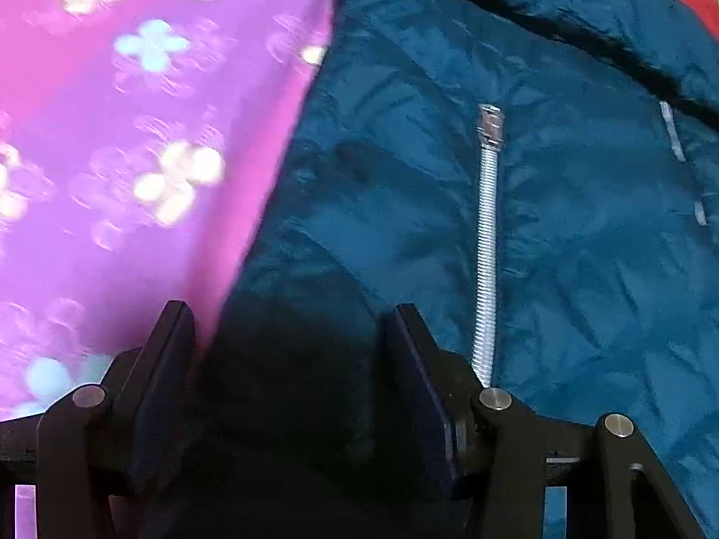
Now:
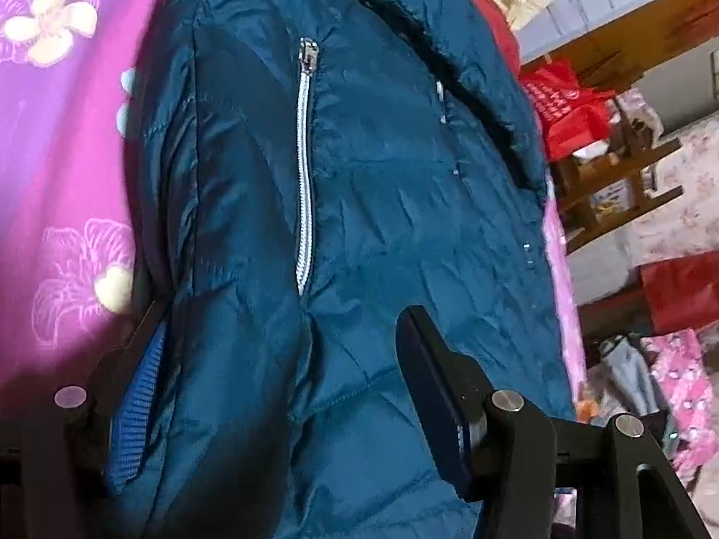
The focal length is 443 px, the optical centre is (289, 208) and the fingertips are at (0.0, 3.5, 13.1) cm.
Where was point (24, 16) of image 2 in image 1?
[153, 173]
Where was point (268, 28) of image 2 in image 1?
[421, 114]
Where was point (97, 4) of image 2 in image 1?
[221, 144]
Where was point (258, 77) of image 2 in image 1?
[409, 181]
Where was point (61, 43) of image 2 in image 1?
[182, 199]
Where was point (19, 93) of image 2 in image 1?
[151, 251]
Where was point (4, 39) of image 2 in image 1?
[135, 201]
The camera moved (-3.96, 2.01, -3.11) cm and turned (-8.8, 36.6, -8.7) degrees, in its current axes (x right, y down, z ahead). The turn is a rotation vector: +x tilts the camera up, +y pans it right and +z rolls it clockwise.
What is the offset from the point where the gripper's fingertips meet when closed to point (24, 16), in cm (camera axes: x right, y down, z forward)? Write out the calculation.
Same point in image 1: (153, 173)
Lens distortion: too large to triangulate
Depth ≈ 13.1 cm
Right of the camera ≈ -9.8 cm
Down from the camera ≈ -7.1 cm
From the fingertips = (right, down, depth) - fingertips = (-9.8, -7.1, 13.1) - (0.0, 3.5, 13.1) = (-9.8, -10.6, 0.0) cm
Between the fingers? no
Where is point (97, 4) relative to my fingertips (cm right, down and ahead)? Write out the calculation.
Same point in image 1: (221, 144)
Lens distortion: too large to triangulate
Depth ≈ 15.8 cm
Right of the camera ≈ -8.0 cm
Down from the camera ≈ -8.5 cm
From the fingertips = (right, down, depth) - fingertips = (-8.0, -8.5, 15.8) - (0.0, 3.5, 13.1) = (-8.0, -12.0, 2.7) cm
Between the fingers? no
